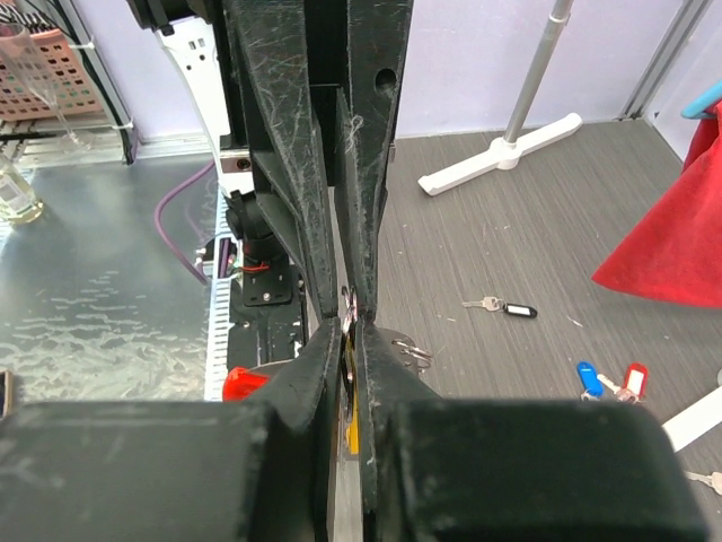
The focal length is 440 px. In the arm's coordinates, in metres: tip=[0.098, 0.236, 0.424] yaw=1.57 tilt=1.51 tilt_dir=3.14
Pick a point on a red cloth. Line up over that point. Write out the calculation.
Red cloth: at (668, 260)
Spot straight below the gripper: (348, 515)
Offset right in the picture ≈ 0.322 m
Offset up in the picture ≈ 0.200 m
Picture right, in the arm's axes = (cos(yaw), sin(yaw)) = (cos(1.57), sin(1.57)) = (0.001, 1.000)
Picture up, in the arm's axes = (-sin(yaw), cos(yaw)) = (-1.000, 0.001)
Move = offset right · picture right + offset up · picture up = 0.322 · (0.001, 1.000) + 0.200 · (-1.000, 0.001) = (-0.200, 0.322) m
New position = tip + move = (0.098, 0.236) + (-0.200, 0.322) = (-0.102, 0.558) m
Length of the move = √((-0.200)² + 0.322²) = 0.379 m
Already lined up (within 0.02 m)? 0.379 ≥ 0.02, so no
